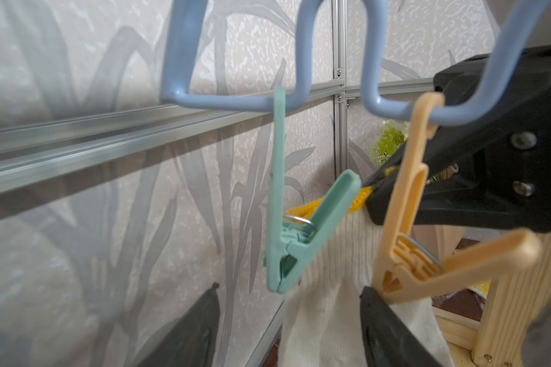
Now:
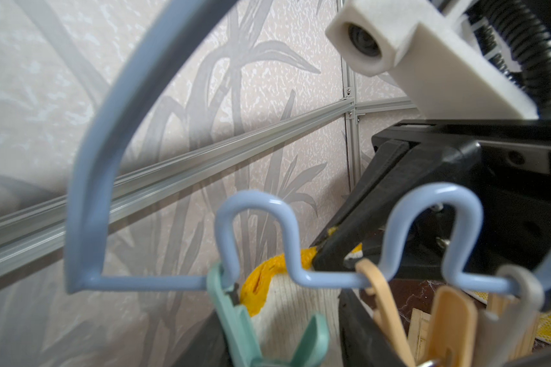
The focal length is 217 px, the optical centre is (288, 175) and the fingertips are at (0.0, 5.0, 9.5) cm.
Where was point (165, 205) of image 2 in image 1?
[125, 173]
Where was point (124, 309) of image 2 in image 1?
[60, 311]
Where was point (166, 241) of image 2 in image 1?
[125, 221]
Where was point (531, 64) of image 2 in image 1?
out of view
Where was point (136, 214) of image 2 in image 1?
[84, 178]
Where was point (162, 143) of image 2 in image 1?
[120, 89]
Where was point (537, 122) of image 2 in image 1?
out of view
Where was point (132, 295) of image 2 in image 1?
[73, 292]
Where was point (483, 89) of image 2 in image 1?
out of view
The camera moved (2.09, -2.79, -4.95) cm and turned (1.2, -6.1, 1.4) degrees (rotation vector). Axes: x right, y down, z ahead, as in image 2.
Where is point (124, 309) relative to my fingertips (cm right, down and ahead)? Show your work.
Same point in image 1: (60, 311)
Lens distortion: small
Without the rotation = (60, 311) rotated by (-1.2, 6.1, -1.4) degrees = (104, 309)
Disparity in x = 104 - 124 = -20 px
Pixels from centre = 104 - 288 = -184 px
Depth = (focal length · move right - pixels from centre · move ahead) / disparity = (217 · 2.09 - (-184) · (-4.95)) / (-20) = (453.53 - 910.8) / (-20) = -457.27 / (-20) = 22.9 cm
Right of the camera ≈ -17.4 cm
Down from the camera ≈ 13.2 cm
From the fingertips = (right, down, depth) - fingertips = (-17.4, 13.2, 22.9) - (0.0, 5.0, 9.5) = (-17.4, 8.2, 13.4) cm
If I closed now, would that point be between the fingertips? no
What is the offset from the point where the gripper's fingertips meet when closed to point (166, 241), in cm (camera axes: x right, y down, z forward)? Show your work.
Same point in image 1: (125, 221)
Lens distortion: small, but non-square pixels can throw off triangulation
Depth by eye ≈ 27.0 cm
Right of the camera ≈ -15.2 cm
Down from the camera ≈ 7.6 cm
From the fingertips = (right, down, depth) - fingertips = (-15.2, 7.6, 27.0) - (0.0, 5.0, 9.5) = (-15.2, 2.6, 17.5) cm
If I closed now, would that point be between the fingertips? no
